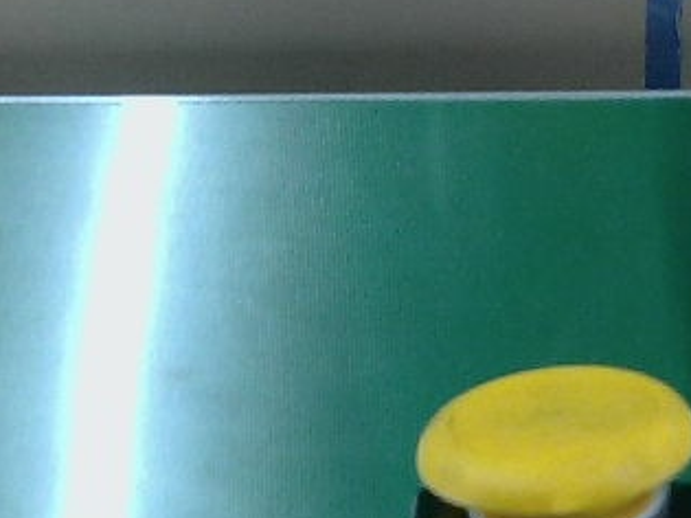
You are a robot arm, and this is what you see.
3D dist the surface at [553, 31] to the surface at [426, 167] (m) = 0.08
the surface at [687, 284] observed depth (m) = 0.22
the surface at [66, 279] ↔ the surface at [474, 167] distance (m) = 0.10
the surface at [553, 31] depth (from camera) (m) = 0.28
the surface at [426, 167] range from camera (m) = 0.23
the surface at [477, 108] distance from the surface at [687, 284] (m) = 0.06
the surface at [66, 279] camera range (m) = 0.25
